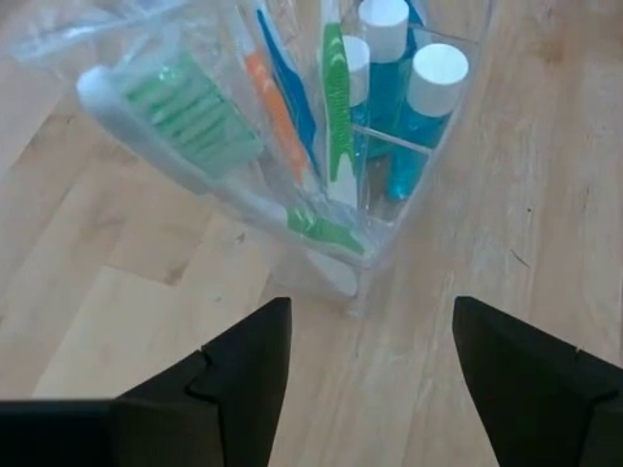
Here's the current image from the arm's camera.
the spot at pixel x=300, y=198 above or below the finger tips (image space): above
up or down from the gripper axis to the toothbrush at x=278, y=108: up
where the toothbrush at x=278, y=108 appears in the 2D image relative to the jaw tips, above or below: above
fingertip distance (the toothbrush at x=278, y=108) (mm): 98
